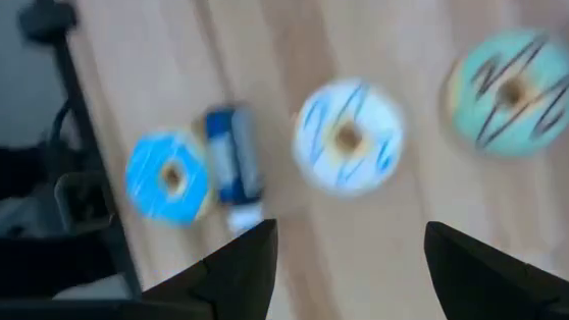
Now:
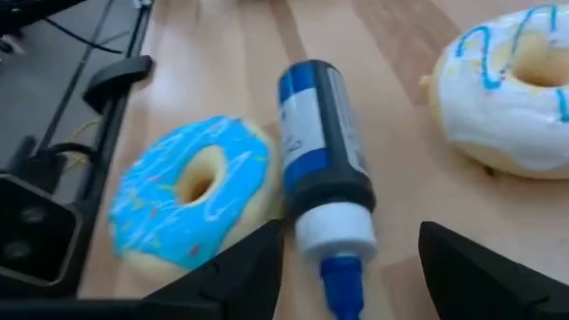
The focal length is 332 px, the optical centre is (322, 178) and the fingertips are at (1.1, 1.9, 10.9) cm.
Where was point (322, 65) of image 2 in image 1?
[232, 112]
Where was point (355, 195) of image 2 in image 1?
[253, 200]
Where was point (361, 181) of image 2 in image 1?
[255, 195]
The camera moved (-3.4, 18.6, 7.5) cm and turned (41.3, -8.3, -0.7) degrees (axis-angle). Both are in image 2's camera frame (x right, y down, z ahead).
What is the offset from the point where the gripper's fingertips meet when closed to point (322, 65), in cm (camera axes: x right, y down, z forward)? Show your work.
In image 1: (232, 112)
Lens distortion: small
With the camera's turn undone = (232, 112) rotated by (-41.3, 8.3, 0.7) degrees = (275, 368)
Parallax in y = 368 - 65 = 303 px
Pixels from centre = 368 - 178 = 190 px
Depth = (focal length * move down - pixels from centre * move ahead) / parallax = (332 * 18.6 - 190 * 7.5) / 303 = (6175.2 - 1425) / 303 = 4750.2 / 303 = 15.7 cm
Right of the camera = (x - centre x) * depth / focal length = (322 - 322) * 15.7 / 332 = 0.0 cm
Down from the camera = (y - centre y) * depth / focal length = (65 - 178) * 15.7 / 332 = -5.3 cm
From the fingertips = (right, down, depth) - fingertips = (0.0, -5.3, 15.7) - (1.1, 1.9, 10.9) = (-1.1, -7.2, 4.8) cm
Is that point where the fingertips would close? no
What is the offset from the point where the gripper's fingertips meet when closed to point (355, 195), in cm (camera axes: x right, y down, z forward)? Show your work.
In image 1: (253, 200)
Lens distortion: small
With the camera's turn undone = (253, 200) rotated by (-41.3, 8.3, 0.7) degrees = (285, 505)
Parallax in y = 505 - 195 = 310 px
Pixels from centre = 505 - 178 = 327 px
Depth = (focal length * move down - pixels from centre * move ahead) / parallax = (332 * 18.6 - 327 * 7.5) / 310 = (6175.2 - 2452.5) / 310 = 3722.7 / 310 = 12.0 cm
Right of the camera = (x - centre x) * depth / focal length = (355 - 322) * 12.0 / 332 = 1.2 cm
Down from the camera = (y - centre y) * depth / focal length = (195 - 178) * 12.0 / 332 = 0.6 cm
From the fingertips = (right, down, depth) - fingertips = (1.2, 0.6, 12.0) - (1.1, 1.9, 10.9) = (0.1, -1.3, 1.1) cm
Is that point where the fingertips would close? maybe
